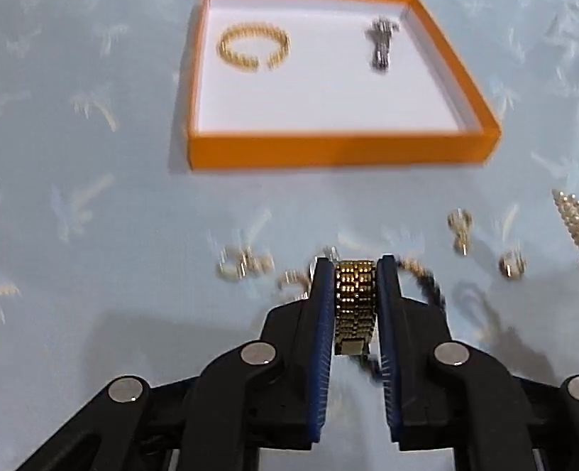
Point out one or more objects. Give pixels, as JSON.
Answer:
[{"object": "gold band", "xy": [356, 304]}]

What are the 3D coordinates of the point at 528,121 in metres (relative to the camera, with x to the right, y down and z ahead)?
(0.207, -0.094, 0.328)

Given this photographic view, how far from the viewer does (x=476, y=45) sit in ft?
1.27

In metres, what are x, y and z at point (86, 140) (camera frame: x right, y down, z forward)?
(-0.141, -0.059, 0.272)

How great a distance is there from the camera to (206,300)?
0.733 feet

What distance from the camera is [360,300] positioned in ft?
0.39

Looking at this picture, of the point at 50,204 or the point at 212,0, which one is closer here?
the point at 50,204

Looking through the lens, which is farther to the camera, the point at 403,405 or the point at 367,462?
the point at 367,462

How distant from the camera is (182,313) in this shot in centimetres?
21.8

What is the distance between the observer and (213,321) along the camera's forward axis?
0.22 m

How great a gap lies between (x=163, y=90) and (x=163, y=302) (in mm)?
167

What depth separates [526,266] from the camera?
0.813 ft

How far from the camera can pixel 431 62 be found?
356mm

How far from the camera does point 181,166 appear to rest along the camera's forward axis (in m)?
0.27

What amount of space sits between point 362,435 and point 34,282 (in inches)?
7.35

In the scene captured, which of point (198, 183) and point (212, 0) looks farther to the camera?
point (212, 0)

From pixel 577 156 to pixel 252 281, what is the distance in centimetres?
28.4

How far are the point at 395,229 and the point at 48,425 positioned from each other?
224mm
